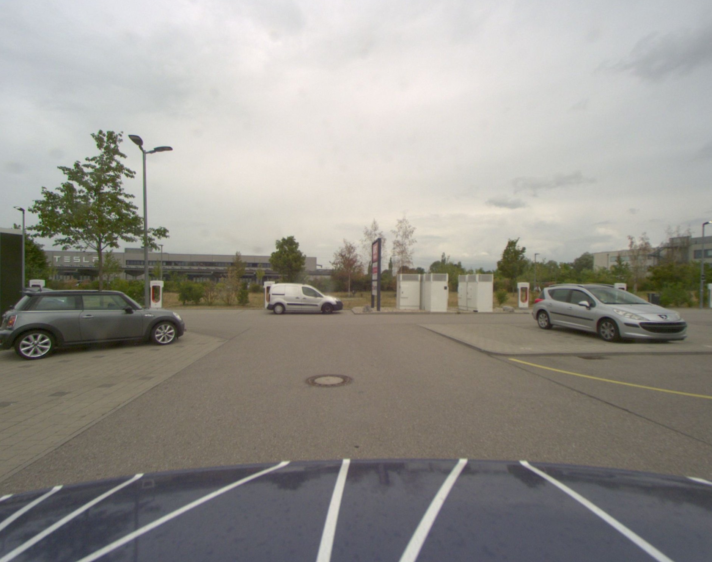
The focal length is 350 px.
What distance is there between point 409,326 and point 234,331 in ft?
21.2

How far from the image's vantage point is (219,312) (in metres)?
21.0

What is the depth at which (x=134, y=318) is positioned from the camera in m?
8.17

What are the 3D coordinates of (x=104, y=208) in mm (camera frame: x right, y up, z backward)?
(-7347, 2120, -9938)

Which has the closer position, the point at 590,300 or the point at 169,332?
the point at 169,332

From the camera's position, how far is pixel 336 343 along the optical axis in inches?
369

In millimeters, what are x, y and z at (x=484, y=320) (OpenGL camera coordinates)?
(6204, -1916, -16840)

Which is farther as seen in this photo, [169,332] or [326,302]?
[326,302]

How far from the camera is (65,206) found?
9.92 metres

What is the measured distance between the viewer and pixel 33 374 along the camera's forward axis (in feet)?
20.8

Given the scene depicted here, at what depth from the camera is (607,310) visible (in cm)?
939

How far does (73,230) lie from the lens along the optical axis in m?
8.93

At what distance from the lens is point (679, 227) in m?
47.5

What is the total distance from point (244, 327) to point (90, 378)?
7.17m

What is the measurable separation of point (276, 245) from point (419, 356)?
2188 cm

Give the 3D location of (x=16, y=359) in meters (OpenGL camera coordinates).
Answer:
(-6.64, -1.54, -6.55)

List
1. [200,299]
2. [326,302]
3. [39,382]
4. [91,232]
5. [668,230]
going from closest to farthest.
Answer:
[39,382] < [91,232] < [326,302] < [200,299] < [668,230]

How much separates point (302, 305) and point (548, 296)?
40.0ft

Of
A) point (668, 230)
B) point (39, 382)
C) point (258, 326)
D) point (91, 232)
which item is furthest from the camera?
point (668, 230)

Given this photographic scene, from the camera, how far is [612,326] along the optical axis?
9.17 meters

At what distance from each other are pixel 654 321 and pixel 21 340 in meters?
14.1

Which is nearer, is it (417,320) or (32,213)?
(32,213)

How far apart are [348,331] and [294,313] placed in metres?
9.58
